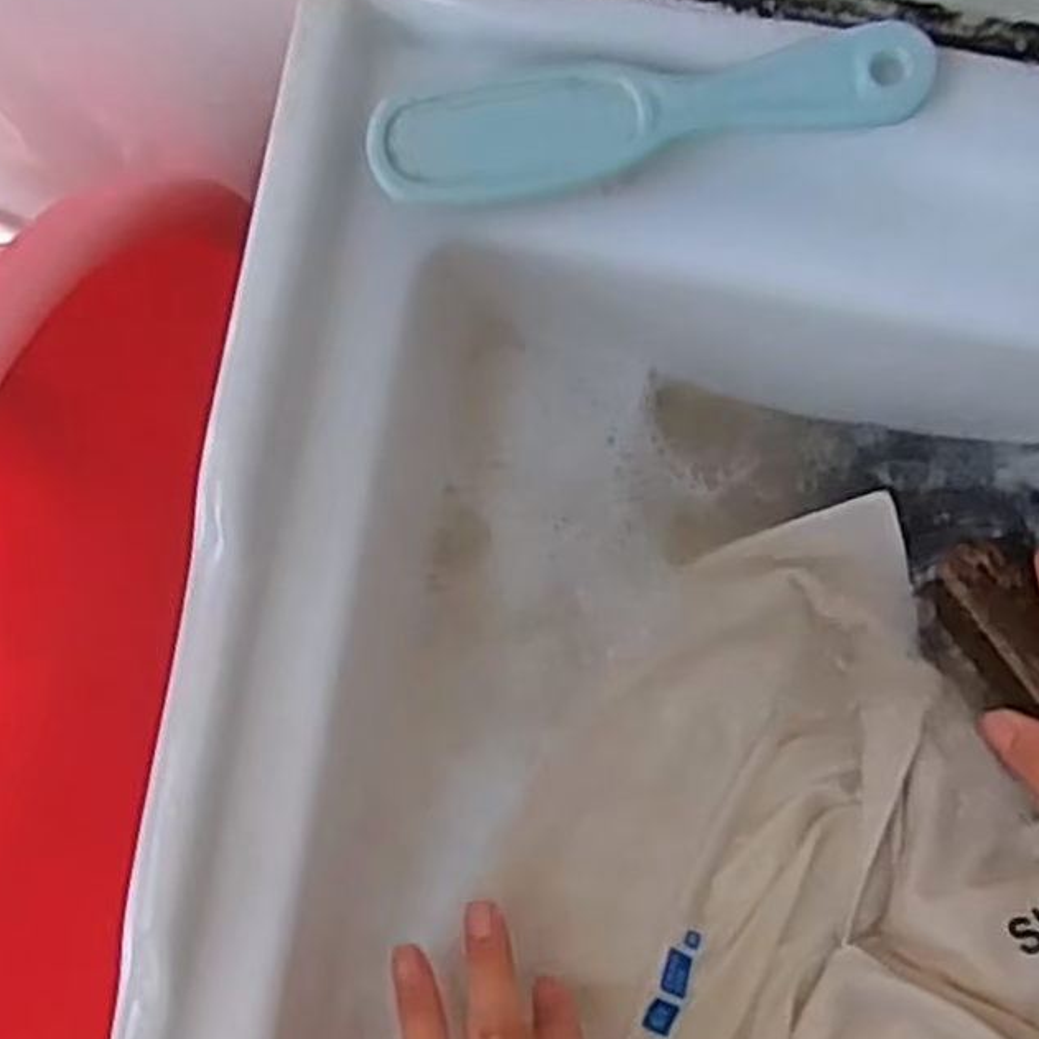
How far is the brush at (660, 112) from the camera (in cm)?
35.0
